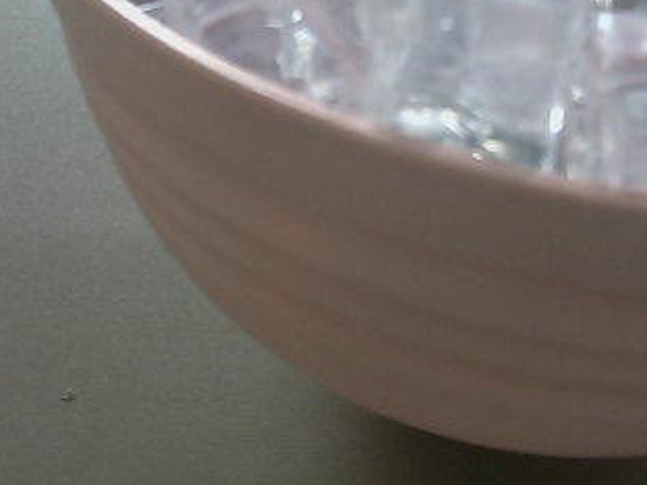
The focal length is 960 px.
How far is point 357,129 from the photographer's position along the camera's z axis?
4.38 inches

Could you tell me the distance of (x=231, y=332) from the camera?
0.821 ft

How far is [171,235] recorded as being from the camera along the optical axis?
0.160 meters

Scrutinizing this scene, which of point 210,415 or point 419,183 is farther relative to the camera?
point 210,415

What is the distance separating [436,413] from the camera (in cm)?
15.1

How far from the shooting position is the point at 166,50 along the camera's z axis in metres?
0.121

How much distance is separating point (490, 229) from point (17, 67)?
24.3 centimetres

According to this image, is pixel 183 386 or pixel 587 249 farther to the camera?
pixel 183 386

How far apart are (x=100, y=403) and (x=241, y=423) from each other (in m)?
0.036

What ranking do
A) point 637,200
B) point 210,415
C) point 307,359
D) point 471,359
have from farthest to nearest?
point 210,415
point 307,359
point 471,359
point 637,200

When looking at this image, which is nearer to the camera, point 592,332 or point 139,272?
point 592,332

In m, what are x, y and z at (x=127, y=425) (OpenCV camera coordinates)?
(-0.047, 0.045, 0.237)

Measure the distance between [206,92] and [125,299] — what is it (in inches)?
5.82

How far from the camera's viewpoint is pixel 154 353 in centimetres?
24.9

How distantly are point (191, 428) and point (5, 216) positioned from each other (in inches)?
3.58

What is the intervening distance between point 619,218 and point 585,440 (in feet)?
0.169

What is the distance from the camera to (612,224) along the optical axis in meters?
0.108

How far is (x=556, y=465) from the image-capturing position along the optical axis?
0.724 ft

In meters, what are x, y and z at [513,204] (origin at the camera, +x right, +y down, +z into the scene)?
(0.022, -0.004, 0.110)

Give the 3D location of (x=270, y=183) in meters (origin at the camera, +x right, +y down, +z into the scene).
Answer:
(-0.007, -0.008, 0.125)

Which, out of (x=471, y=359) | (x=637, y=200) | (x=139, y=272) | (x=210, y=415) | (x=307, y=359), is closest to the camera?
(x=637, y=200)

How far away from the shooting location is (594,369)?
129 mm

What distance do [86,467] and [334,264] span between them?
0.128 m
